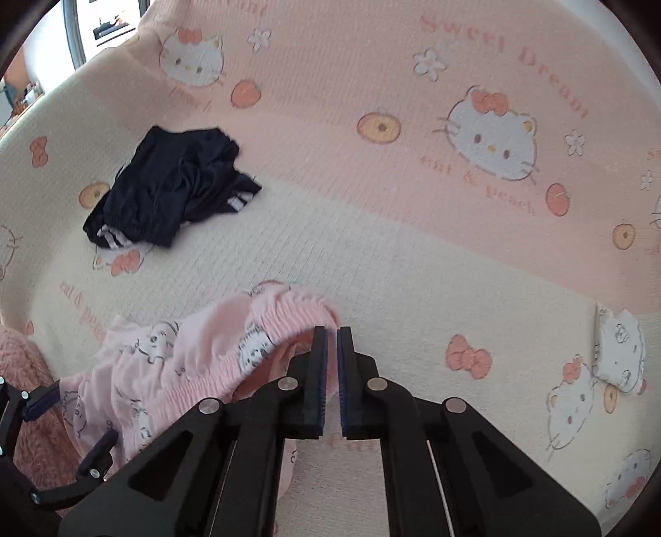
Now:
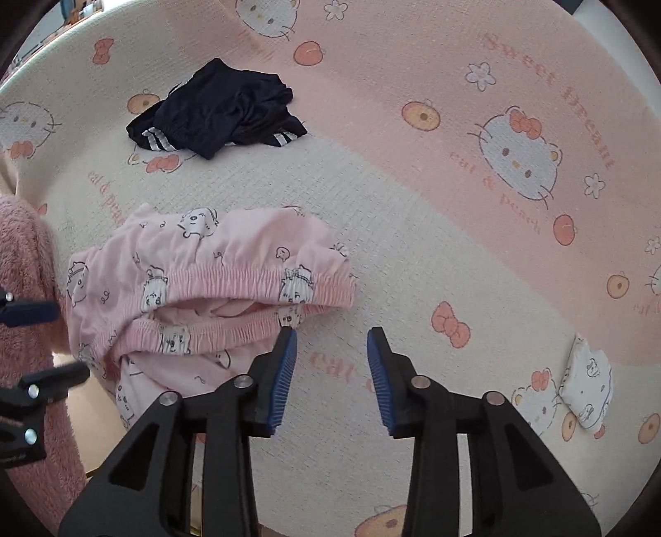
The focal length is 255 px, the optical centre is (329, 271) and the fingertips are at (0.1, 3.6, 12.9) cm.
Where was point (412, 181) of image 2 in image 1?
[388, 207]
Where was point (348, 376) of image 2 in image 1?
[371, 448]
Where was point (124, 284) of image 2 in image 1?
[120, 418]
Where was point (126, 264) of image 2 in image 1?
[115, 397]
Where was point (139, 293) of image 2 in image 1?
[136, 425]
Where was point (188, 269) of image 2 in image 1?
[157, 397]
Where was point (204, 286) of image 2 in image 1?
[177, 408]
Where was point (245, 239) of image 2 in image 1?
[199, 346]
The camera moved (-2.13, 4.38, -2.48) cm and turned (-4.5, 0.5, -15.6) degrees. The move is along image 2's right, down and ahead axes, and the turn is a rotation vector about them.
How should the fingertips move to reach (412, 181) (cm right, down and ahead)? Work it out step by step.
Same point in image 1: (388, 207)
Lens distortion: too large to triangulate
Estimated depth: about 31.7 cm
Right of the camera: about 11.2 cm
Down from the camera: about -12.2 cm
From the fingertips = (right, down, depth) - fingertips = (11.2, -12.2, 31.7) - (0.1, 3.6, 12.9) = (11.1, -15.8, 18.8) cm
Would closing now pinch that exact spot? no
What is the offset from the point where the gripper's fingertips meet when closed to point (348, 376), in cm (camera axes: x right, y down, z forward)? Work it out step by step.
Same point in image 1: (371, 448)
Lens distortion: too large to triangulate
Estimated depth: about 20.7 cm
Right of the camera: about 1.6 cm
Down from the camera: about 9.2 cm
From the fingertips = (right, down, depth) - fingertips = (1.6, 9.2, 20.7) - (0.1, 3.6, 12.9) = (1.5, 5.6, 7.8) cm
Would closing now pinch that exact spot? no
